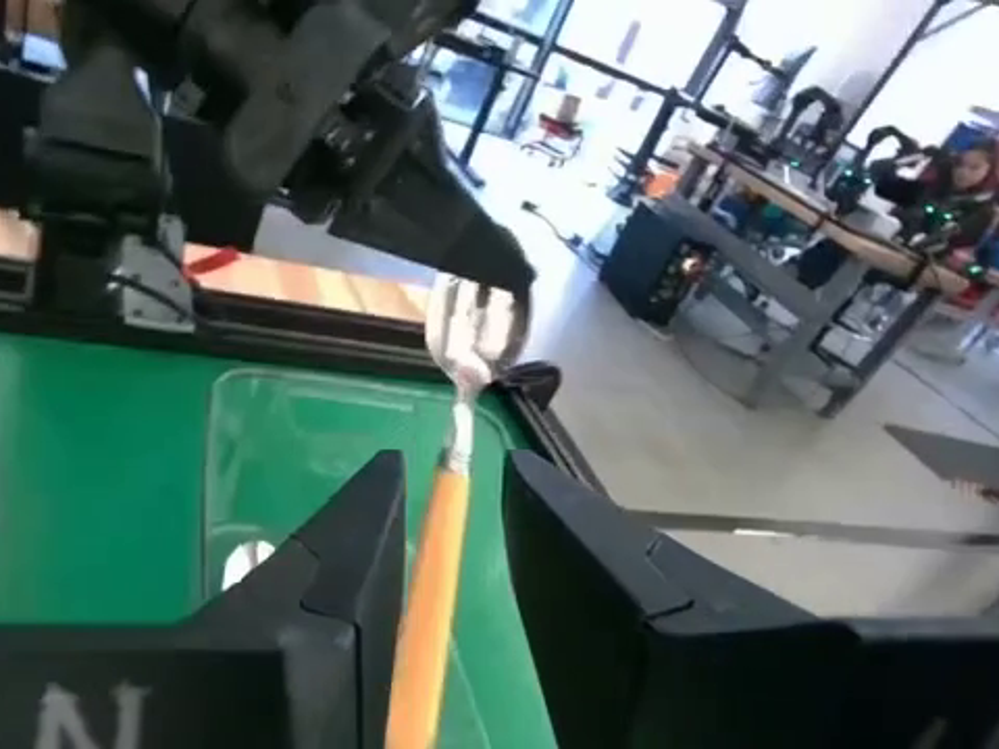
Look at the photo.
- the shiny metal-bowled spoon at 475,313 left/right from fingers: 0.6 inches to the right
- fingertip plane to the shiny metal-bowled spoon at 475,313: 6.1 inches
